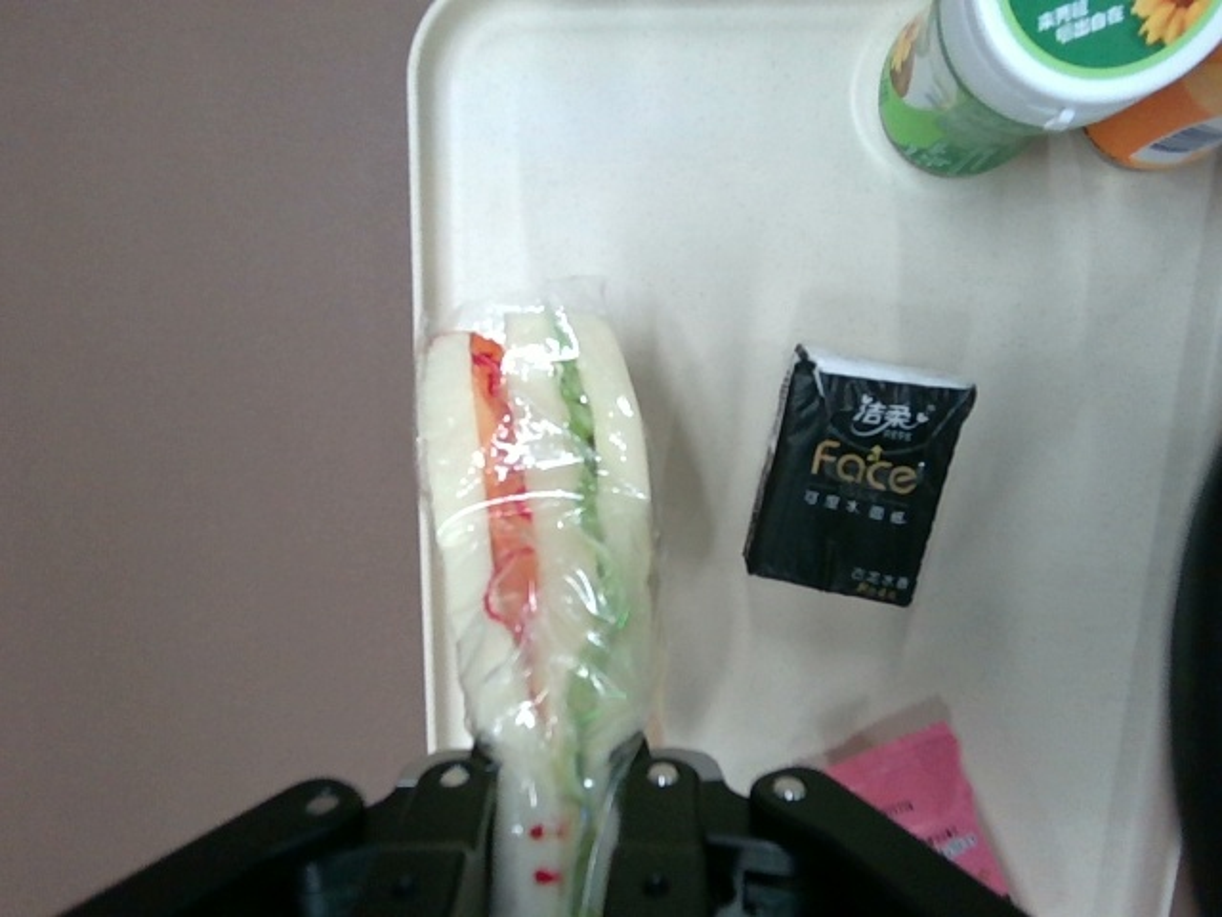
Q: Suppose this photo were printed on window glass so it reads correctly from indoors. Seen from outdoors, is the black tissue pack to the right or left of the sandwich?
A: Left.
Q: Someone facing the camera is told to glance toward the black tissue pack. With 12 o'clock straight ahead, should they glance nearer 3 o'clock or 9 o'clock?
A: 9 o'clock.
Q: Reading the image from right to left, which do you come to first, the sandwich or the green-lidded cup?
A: The green-lidded cup.
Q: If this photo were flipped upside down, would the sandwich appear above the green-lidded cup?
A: Yes.
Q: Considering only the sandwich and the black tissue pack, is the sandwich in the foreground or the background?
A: The foreground.
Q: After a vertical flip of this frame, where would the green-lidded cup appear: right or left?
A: Right.
